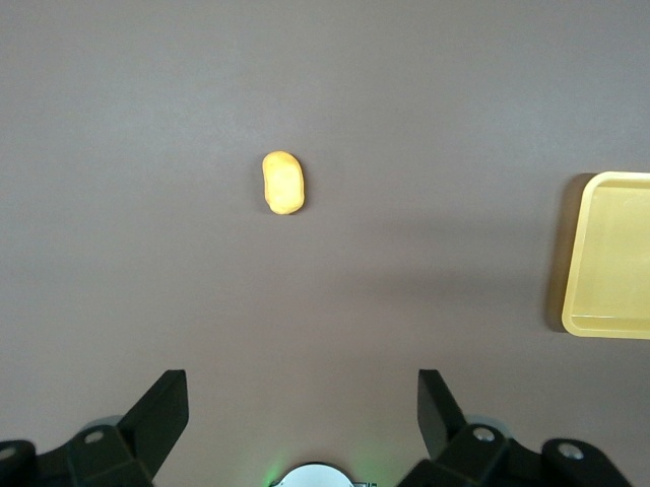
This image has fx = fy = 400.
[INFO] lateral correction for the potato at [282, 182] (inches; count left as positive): +2
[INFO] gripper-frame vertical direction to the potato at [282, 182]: up
